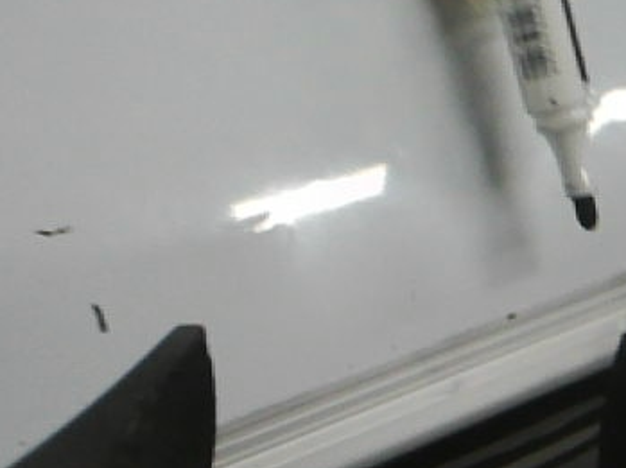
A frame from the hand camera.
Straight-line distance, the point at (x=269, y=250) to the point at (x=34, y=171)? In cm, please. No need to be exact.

Around 5 cm

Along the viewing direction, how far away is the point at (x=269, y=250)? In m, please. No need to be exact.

Around 0.19 m

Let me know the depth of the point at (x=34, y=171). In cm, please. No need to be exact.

Around 18 cm

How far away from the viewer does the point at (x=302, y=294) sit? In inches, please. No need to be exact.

Around 8 in

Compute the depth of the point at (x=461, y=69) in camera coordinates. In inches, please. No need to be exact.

Around 8 in

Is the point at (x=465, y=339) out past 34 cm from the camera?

No

